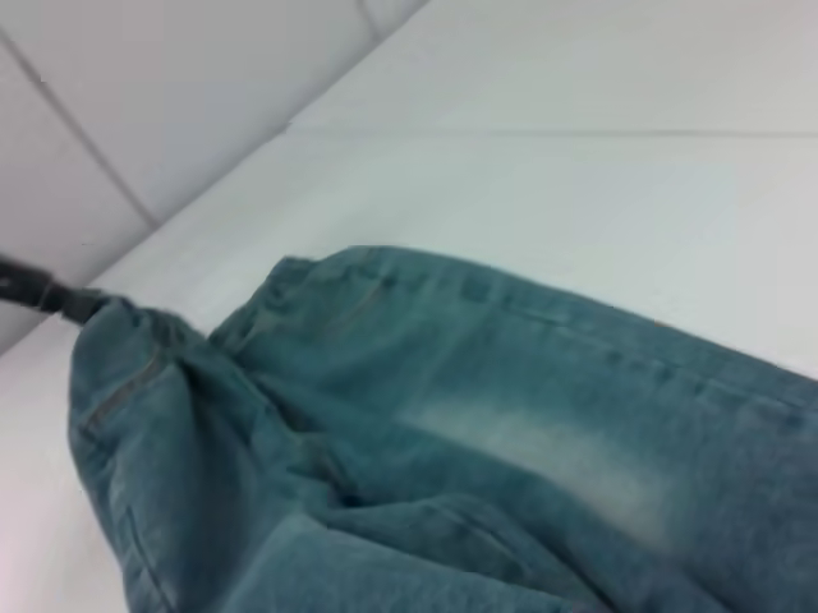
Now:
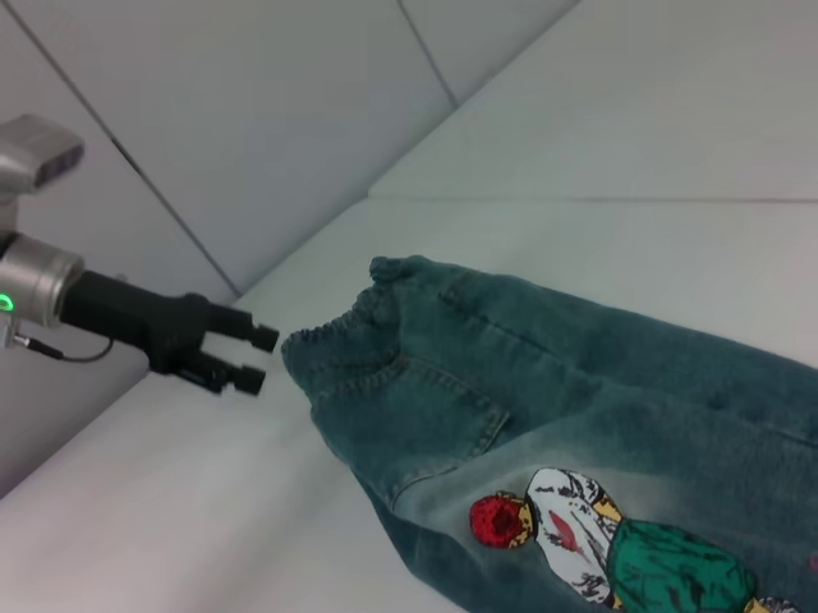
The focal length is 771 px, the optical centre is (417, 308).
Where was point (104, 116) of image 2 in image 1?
[12, 34]
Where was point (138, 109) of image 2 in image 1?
[48, 27]
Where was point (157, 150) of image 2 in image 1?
[68, 71]
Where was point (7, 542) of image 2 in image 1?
out of view
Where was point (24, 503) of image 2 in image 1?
out of view
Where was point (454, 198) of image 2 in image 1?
[371, 131]
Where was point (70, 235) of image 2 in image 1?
out of view
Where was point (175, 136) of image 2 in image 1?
[87, 57]
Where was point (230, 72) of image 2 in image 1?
out of view
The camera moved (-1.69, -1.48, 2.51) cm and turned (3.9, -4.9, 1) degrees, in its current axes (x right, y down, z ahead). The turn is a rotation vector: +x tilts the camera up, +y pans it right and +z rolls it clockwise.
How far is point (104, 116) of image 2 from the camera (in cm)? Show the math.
Same point in image 1: (12, 34)
Lens distortion: small
Corrected for the turn = (12, 34) rotated by (-3.9, 4.9, -1) degrees = (96, 107)
Parallax in y = 107 − 116 = -9 px, too small to triangulate
Depth by eye ≈ 74.0 cm
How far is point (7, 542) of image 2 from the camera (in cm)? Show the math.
Same point in image 1: out of view, so can't triangulate
Depth by eye ≈ 69.4 cm
